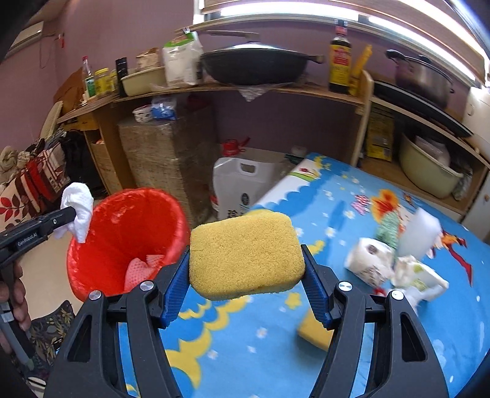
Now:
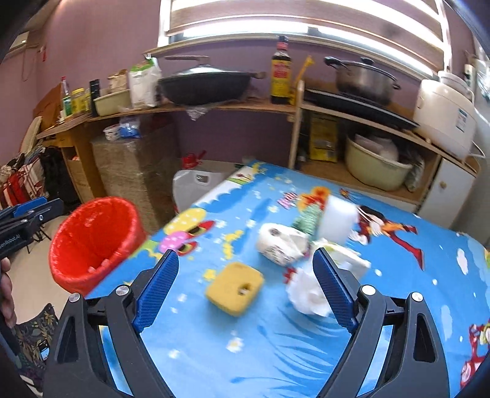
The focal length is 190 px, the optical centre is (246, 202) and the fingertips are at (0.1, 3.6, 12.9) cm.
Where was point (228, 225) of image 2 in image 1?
[305, 233]
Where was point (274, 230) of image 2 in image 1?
[372, 247]
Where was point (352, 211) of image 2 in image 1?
[437, 227]
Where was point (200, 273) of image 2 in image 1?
[282, 299]
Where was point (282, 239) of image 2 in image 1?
[379, 258]
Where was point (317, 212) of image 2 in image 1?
[397, 222]
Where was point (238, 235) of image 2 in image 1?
[319, 247]
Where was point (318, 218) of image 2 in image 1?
[399, 229]
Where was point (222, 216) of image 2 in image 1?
[296, 222]
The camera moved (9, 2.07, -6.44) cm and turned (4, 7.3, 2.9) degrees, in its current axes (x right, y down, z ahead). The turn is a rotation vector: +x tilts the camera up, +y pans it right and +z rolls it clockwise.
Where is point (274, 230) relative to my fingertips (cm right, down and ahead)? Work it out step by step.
In image 1: (372, 247)
Lens distortion: too large to triangulate
Depth: about 26.7 cm
Right of the camera: about 4.1 cm
Down from the camera: about 4.0 cm
Offset = (right, down, depth) - fingertips = (4.1, 4.0, 26.7) - (0.1, 3.6, 12.9) = (4.0, 0.4, 13.8) cm
Between the fingers? no
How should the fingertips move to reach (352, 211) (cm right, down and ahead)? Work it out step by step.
In image 1: (437, 227)
Lens distortion: too large to triangulate
Depth: about 25.9 cm
Right of the camera: about 16.3 cm
Down from the camera: about 1.4 cm
Offset = (right, down, depth) - fingertips = (16.3, 1.4, 25.9) - (0.1, 3.6, 12.9) = (16.2, -2.2, 13.0) cm
Between the fingers? no
